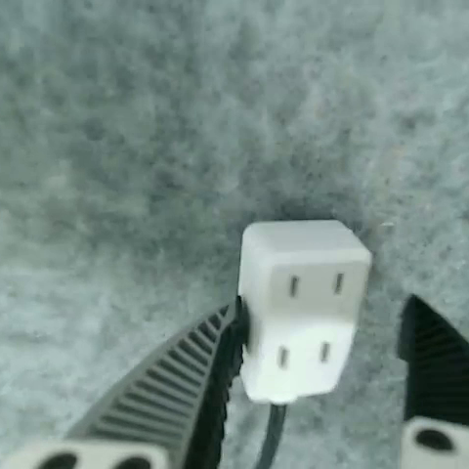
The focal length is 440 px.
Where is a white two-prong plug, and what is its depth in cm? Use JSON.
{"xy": [304, 269], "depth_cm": 10.6}
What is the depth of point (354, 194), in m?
0.132
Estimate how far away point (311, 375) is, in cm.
11.9
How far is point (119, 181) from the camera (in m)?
0.124
